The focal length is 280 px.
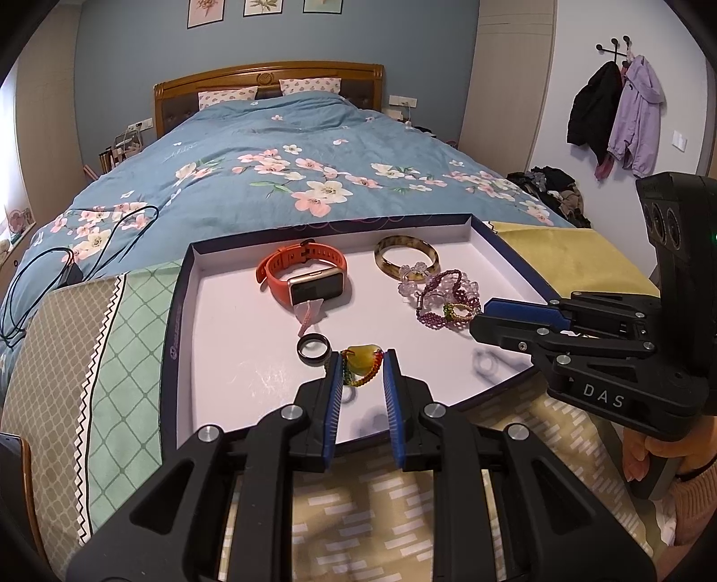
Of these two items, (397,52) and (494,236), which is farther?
(397,52)

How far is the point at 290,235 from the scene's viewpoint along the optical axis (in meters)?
0.239

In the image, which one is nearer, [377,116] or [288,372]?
[288,372]

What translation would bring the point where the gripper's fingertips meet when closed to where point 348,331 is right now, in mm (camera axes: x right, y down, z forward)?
(-9, -4, 63)

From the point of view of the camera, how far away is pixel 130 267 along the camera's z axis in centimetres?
31.9

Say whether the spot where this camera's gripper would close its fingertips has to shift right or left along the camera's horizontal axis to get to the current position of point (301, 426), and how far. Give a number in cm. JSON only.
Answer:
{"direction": "left", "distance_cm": 1.8}

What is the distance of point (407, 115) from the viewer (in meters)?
2.049

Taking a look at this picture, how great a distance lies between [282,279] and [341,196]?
1.095ft

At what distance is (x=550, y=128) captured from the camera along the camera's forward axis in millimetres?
1310

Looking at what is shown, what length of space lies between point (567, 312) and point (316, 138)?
1.125 meters

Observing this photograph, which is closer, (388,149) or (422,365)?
(422,365)

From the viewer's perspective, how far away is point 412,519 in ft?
0.338

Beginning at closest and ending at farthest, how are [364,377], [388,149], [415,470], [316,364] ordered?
[415,470] → [364,377] → [316,364] → [388,149]

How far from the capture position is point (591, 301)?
136mm

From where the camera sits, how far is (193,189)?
1.541 ft

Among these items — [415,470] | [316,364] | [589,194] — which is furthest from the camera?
[589,194]

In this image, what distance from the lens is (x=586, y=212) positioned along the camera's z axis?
1227 millimetres

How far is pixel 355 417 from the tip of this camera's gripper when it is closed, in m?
0.043

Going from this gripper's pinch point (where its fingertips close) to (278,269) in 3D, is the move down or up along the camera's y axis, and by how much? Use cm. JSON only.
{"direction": "up", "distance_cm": 5.1}

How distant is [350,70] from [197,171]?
68.52 inches

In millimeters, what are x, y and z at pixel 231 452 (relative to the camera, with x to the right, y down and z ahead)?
(-39, 48, 64)

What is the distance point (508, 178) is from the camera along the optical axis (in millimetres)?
1543

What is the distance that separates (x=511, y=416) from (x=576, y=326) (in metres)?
0.074

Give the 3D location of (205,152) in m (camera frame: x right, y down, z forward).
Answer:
(-0.481, -0.420, 0.676)

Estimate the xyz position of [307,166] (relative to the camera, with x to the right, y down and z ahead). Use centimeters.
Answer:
(-14.2, -31.9, 66.4)

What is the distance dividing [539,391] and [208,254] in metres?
0.294

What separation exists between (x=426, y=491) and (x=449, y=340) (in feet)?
0.363
